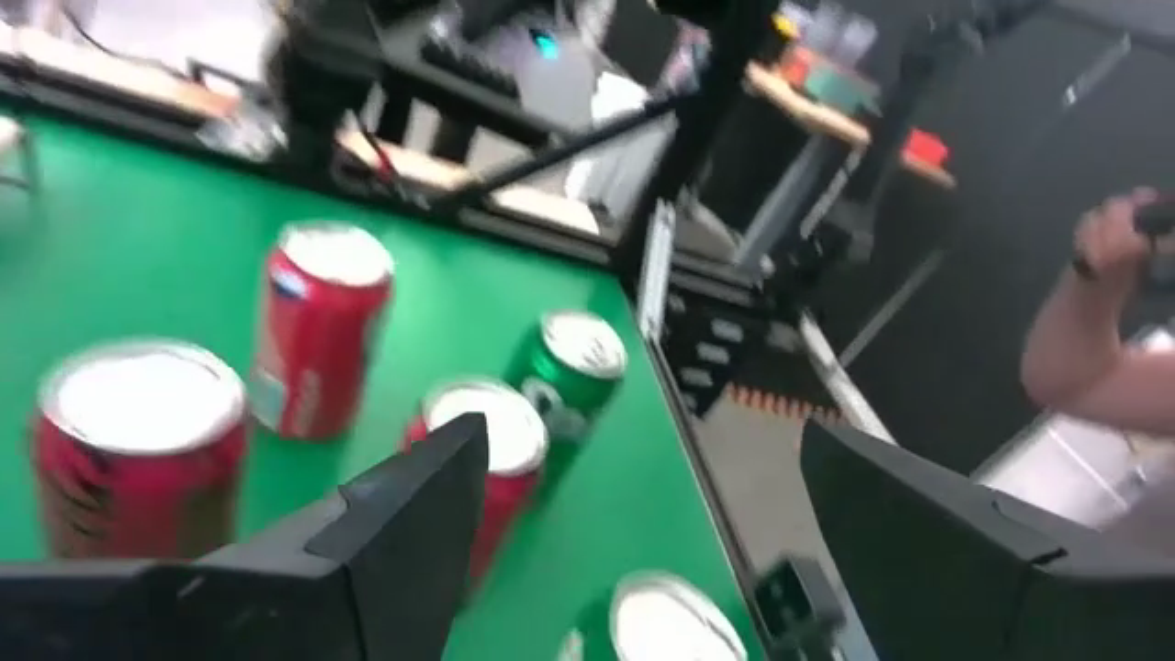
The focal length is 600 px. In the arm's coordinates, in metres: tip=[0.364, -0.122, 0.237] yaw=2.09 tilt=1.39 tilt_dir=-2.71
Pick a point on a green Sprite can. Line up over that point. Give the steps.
Green Sprite can: at (570, 366)
Where the gripper would land: below the picture
Offset right in the picture ≈ 0.025 m
Offset up in the picture ≈ 0.184 m
Picture right, in the arm's axes = (cos(yaw), sin(yaw)) = (cos(2.09), sin(2.09)) = (-0.496, 0.868)
Picture up, in the arm's axes = (-sin(yaw), cos(yaw)) = (-0.868, -0.496)
Move = offset right × picture right + offset up × picture up = 0.025 × (-0.496, 0.868) + 0.184 × (-0.868, -0.496) = (-0.172, -0.070) m
Goal = tip + move = (0.364, -0.122) + (-0.172, -0.070) = (0.192, -0.192) m
Length of the move = √((-0.172)² + (-0.070)²) = 0.186 m
Lined up before the move (within 0.02 m)? 0.186 ≥ 0.02, so no
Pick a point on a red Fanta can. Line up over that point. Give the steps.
Red Fanta can: at (480, 395)
Where the gripper would land: below the picture
Offset right in the picture ≈ -0.018 m
Offset up in the picture ≈ 0.137 m
Picture right, in the arm's axes = (cos(yaw), sin(yaw)) = (cos(2.09), sin(2.09)) = (-0.496, 0.868)
Picture up, in the arm's axes = (-sin(yaw), cos(yaw)) = (-0.868, -0.496)
Move = offset right × picture right + offset up × picture up = -0.018 × (-0.496, 0.868) + 0.137 × (-0.868, -0.496) = (-0.110, -0.084) m
Goal = tip + move = (0.364, -0.122) + (-0.110, -0.084) = (0.254, -0.206) m
Length of the move = √((-0.110)² + (-0.084)²) = 0.138 m
Lined up before the move (within 0.02 m)? 0.138 ≥ 0.02, so no
